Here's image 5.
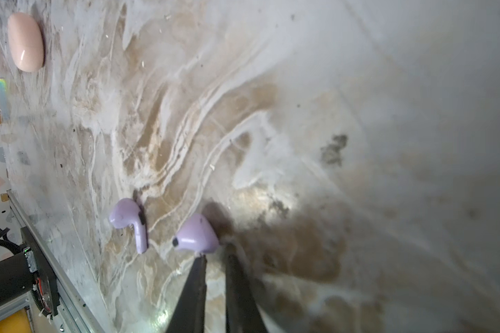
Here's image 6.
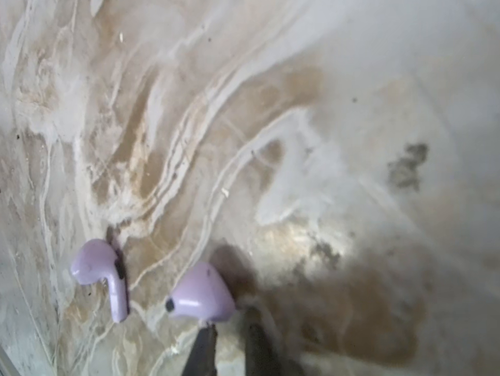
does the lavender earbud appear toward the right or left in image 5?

left

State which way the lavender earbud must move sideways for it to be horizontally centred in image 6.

right

